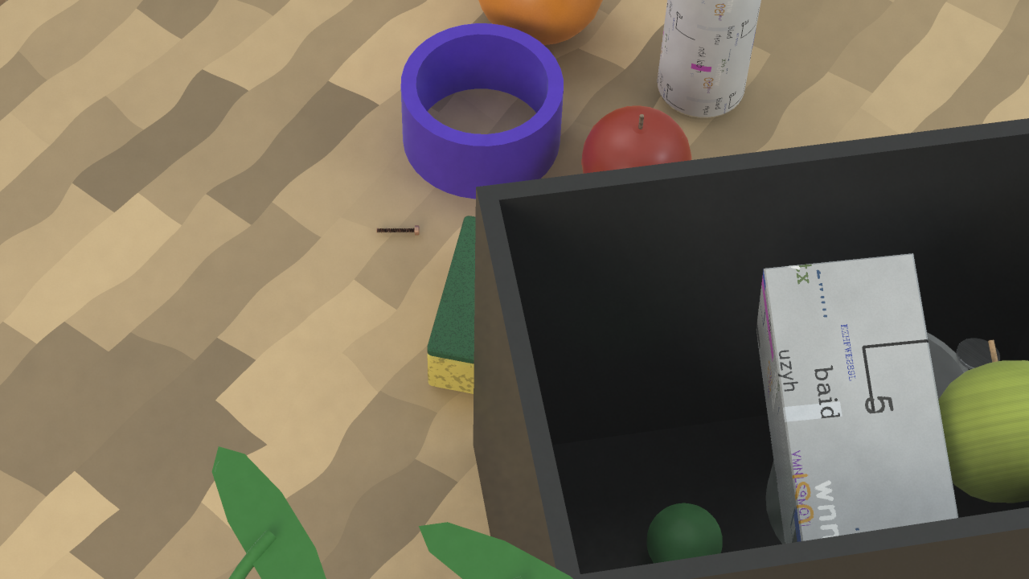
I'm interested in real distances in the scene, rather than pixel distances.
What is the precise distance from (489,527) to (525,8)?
12.74 inches

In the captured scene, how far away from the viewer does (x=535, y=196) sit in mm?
835

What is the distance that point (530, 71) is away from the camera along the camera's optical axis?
1128 mm

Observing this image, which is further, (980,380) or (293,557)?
(980,380)

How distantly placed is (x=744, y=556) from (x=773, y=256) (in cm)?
21.0

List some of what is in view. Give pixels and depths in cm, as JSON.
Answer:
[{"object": "box", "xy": [851, 398], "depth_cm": 81.8}, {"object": "bolt", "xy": [400, 230], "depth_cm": 109.2}]

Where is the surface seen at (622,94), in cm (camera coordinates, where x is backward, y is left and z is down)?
(-116.0, -6.5, -11.8)

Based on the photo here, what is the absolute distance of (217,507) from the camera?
991 mm

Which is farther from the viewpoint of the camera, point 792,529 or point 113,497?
point 113,497

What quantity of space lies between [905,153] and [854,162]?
0.076ft

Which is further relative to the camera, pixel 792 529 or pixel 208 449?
pixel 208 449

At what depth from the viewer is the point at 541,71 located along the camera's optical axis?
1.115 meters

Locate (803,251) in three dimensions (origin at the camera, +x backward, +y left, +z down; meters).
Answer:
(-0.906, -0.137, -0.018)

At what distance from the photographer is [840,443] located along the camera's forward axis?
811mm

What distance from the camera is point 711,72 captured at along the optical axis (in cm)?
111.2

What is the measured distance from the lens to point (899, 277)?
836mm

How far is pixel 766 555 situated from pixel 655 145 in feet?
1.237

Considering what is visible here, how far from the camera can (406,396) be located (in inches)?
40.65
